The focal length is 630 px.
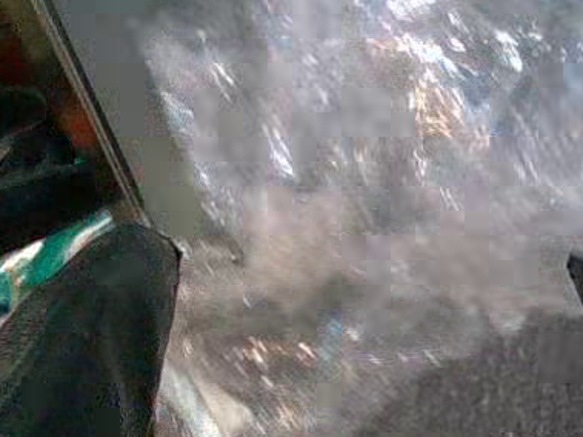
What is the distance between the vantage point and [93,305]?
0.075m

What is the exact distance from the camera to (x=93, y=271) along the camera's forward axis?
0.081m

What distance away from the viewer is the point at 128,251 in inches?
4.06

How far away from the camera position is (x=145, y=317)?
8.6cm

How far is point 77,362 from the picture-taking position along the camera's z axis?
2.74 inches

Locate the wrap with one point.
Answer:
(465, 196)

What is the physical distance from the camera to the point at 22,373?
0.211ft
